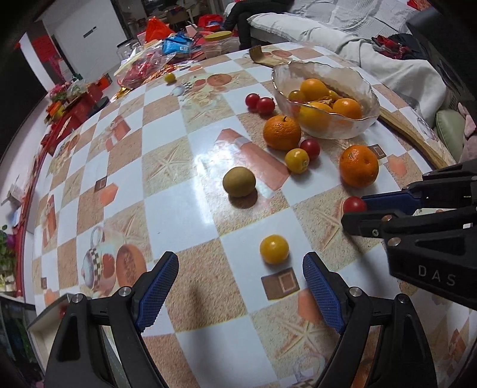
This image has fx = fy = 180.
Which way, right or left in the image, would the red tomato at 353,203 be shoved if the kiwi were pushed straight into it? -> right
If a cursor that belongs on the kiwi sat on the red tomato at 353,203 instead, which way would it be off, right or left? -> right
